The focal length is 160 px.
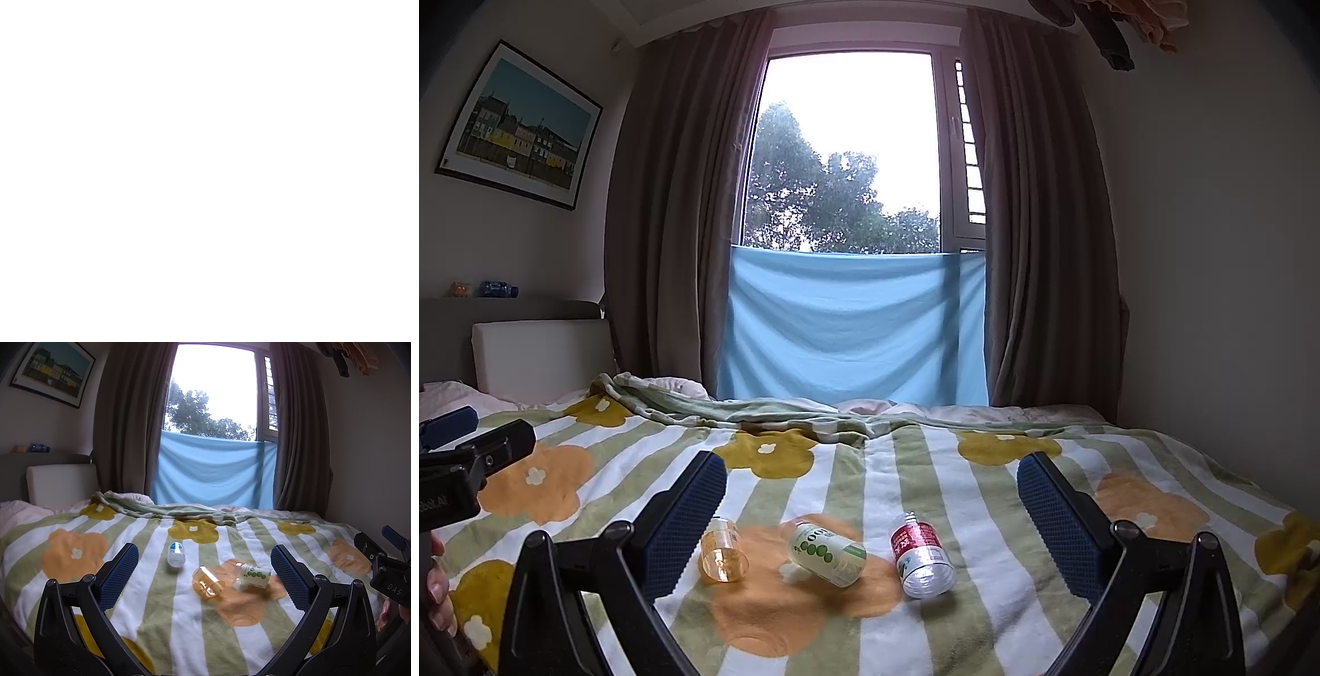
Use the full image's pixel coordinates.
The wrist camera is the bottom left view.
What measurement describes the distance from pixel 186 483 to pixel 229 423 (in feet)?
2.188

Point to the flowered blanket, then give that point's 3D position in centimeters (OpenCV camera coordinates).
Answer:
[154,619], at (-11.1, 25.9, 26.2)

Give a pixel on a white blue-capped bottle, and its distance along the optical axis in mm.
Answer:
[176,554], 477 mm

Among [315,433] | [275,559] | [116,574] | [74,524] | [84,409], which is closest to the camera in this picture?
[116,574]

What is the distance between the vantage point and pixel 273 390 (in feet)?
3.893

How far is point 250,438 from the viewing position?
4.391 feet

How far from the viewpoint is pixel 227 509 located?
1.090 m

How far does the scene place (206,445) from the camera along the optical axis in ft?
4.178

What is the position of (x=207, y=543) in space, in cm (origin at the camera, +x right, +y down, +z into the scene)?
(1.0, 17.8, 64.9)

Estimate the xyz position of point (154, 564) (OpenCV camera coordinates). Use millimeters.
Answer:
(-169, 210, 479)

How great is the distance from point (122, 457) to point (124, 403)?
1.461 feet

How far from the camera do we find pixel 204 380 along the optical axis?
3.846 ft

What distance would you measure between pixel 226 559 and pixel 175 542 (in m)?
0.196

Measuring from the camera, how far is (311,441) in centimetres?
113.9

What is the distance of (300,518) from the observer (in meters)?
1.035

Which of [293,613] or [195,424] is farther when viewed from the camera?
[195,424]

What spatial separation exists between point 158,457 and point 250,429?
0.856 meters

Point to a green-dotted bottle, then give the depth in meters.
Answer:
[253,575], 0.389 meters

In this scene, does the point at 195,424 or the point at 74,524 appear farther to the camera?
the point at 195,424

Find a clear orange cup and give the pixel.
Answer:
(208, 582)

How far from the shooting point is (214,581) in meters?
0.360
